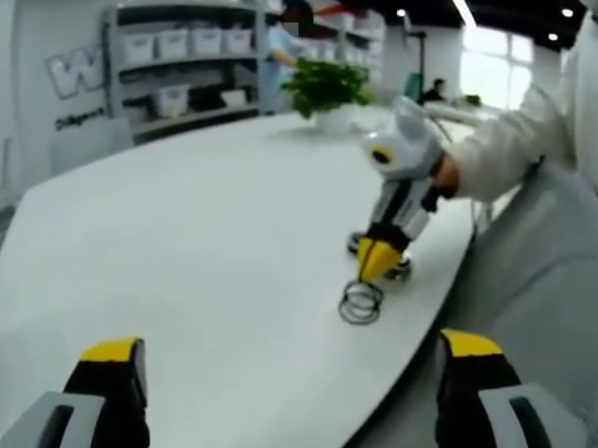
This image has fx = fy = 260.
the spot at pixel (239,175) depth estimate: 61.2 cm.
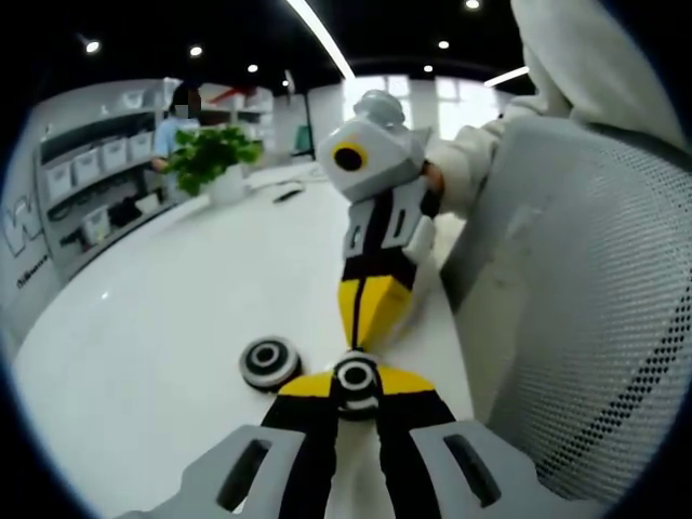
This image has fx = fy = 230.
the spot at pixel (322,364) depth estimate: 15.0 cm.
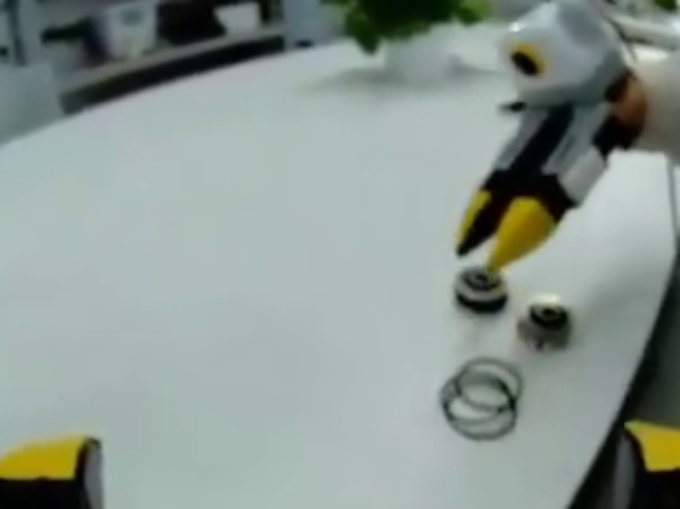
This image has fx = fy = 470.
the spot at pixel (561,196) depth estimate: 26.8 cm.
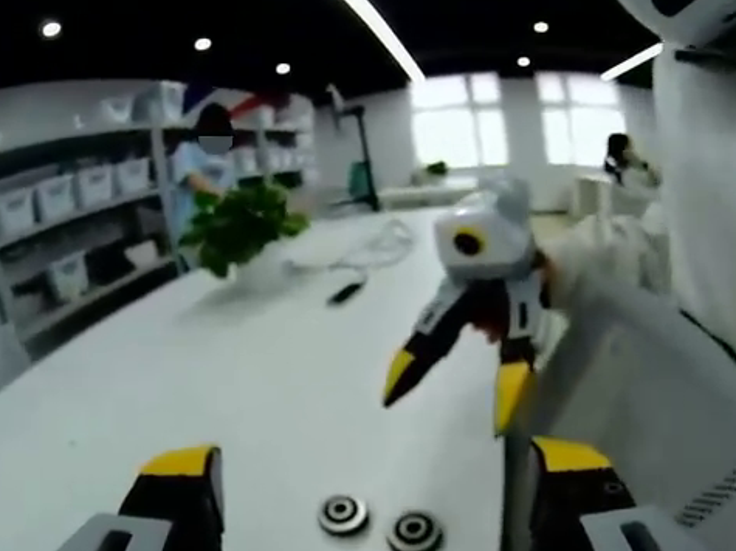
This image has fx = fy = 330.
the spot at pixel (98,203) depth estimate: 158.9 cm.
